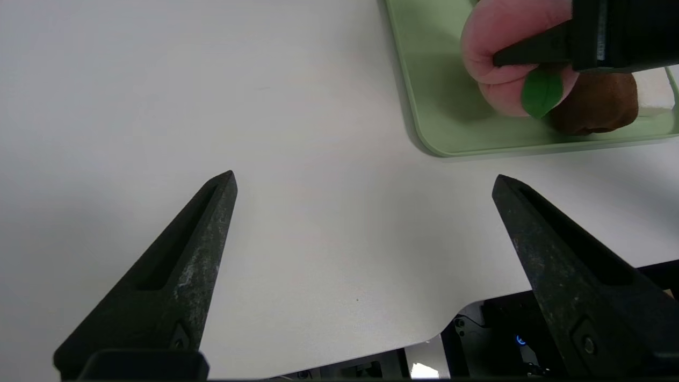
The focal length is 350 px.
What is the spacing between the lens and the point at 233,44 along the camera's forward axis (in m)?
0.349

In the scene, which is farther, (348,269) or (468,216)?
(468,216)

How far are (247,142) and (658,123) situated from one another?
50.7cm

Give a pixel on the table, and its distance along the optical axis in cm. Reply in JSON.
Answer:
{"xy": [157, 106], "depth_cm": 31.5}

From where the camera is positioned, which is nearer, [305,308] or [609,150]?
[305,308]

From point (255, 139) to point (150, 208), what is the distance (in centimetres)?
10.9

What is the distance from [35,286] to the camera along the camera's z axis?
257 mm

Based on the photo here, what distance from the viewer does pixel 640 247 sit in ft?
1.248

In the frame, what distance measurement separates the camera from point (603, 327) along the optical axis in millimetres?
73

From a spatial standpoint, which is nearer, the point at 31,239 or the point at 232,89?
the point at 31,239

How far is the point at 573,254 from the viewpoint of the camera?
8.5 centimetres

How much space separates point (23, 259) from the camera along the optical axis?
261 mm

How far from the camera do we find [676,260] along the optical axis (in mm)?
386

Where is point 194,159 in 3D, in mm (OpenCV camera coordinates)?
(-129, -28, 309)

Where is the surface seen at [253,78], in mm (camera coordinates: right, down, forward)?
(-85, -111, 343)

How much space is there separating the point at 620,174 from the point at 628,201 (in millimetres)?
33

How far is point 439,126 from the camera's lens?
0.369m

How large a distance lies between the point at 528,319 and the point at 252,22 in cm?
47.4
